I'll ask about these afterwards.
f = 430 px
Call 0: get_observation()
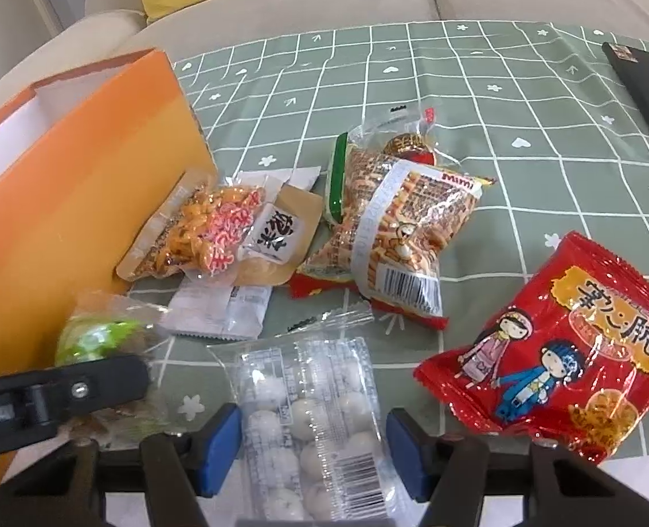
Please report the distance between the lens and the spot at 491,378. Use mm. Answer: 155 millimetres
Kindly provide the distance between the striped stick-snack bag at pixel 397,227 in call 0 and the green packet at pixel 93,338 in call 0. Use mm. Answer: 138 millimetres
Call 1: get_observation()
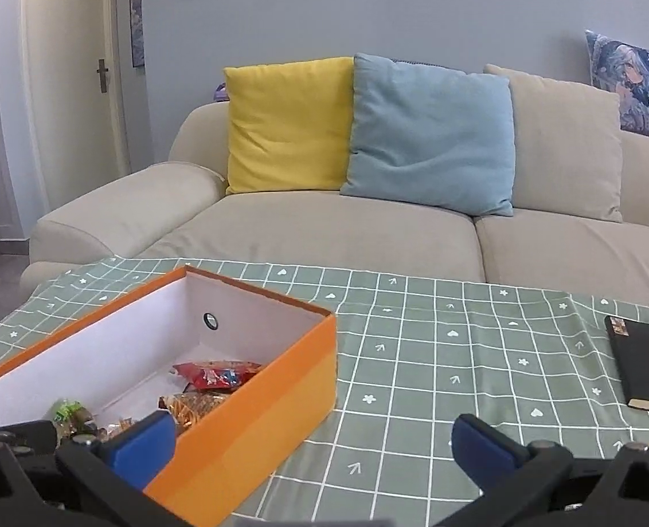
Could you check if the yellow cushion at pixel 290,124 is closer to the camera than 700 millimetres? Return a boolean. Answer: false
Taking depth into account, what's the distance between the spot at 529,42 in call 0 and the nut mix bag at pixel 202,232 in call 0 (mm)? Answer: 435 millimetres
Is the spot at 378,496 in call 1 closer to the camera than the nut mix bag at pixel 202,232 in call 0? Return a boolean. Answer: false
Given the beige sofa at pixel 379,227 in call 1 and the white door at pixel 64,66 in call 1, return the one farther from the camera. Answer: the white door
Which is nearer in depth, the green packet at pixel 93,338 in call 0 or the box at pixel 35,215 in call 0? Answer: the green packet
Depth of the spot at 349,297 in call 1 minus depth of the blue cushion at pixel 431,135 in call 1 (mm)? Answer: -371 millimetres
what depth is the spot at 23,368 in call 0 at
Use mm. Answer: 198 millimetres
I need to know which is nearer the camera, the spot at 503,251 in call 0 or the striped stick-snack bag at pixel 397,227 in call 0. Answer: the striped stick-snack bag at pixel 397,227 in call 0
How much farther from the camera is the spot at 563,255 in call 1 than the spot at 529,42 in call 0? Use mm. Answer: 374 millimetres
